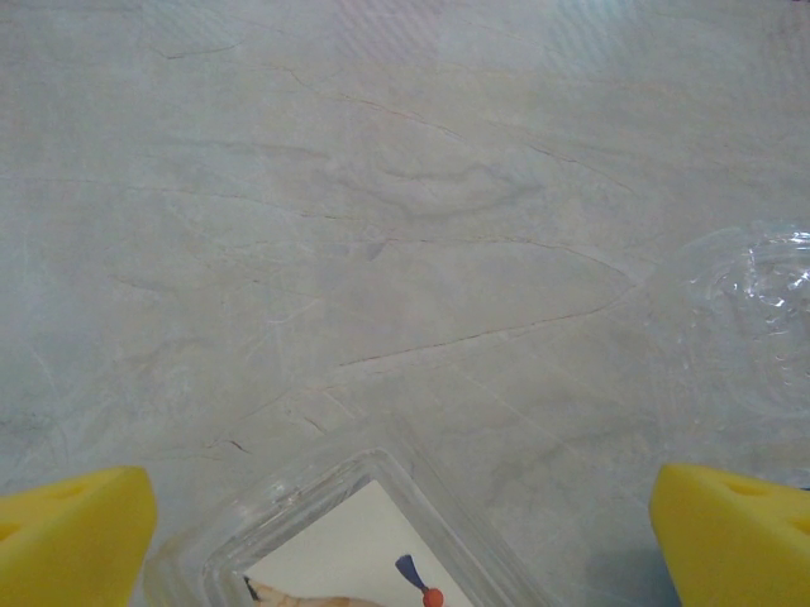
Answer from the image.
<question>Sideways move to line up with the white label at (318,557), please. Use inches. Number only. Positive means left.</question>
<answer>0.5</answer>
